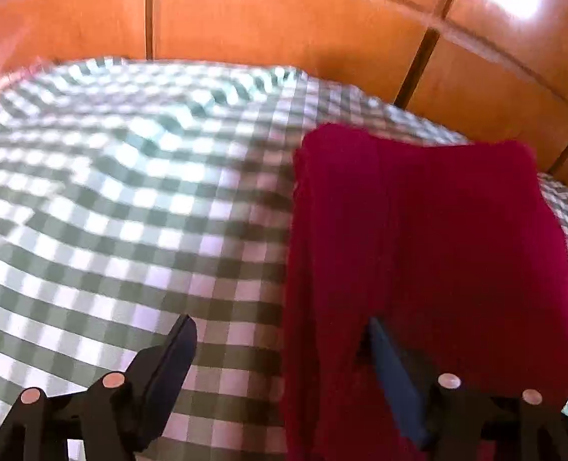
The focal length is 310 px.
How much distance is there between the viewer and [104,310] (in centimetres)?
16.1

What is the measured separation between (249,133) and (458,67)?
35.7cm

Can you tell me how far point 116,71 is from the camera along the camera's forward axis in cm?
34.5

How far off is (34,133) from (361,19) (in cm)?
42.4

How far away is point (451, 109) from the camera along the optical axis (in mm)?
435

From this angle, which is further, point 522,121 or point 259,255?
point 522,121

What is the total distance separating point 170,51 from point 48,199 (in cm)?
34.2

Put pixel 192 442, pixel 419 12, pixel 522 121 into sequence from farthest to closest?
pixel 522 121
pixel 419 12
pixel 192 442

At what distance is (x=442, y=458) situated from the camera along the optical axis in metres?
0.04

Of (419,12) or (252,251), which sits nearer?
(252,251)

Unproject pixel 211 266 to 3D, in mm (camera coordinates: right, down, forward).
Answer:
(-46, 23, 194)

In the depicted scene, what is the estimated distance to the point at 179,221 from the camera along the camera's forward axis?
0.687 ft

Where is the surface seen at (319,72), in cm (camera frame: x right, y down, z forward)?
(5.3, -23.7, 42.4)

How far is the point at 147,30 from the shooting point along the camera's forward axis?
14.64 inches

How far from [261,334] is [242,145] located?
0.16 meters

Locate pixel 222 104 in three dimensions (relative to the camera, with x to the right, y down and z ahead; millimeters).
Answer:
(-61, -127, 291)

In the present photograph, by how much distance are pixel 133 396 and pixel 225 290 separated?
0.12 metres

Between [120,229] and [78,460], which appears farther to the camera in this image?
[120,229]

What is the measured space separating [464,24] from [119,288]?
515 millimetres

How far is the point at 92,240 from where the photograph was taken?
186 millimetres

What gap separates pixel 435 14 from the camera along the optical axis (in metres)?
0.32

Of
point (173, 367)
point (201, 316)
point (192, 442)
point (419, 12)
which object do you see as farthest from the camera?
point (419, 12)

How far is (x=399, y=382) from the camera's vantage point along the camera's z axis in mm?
81
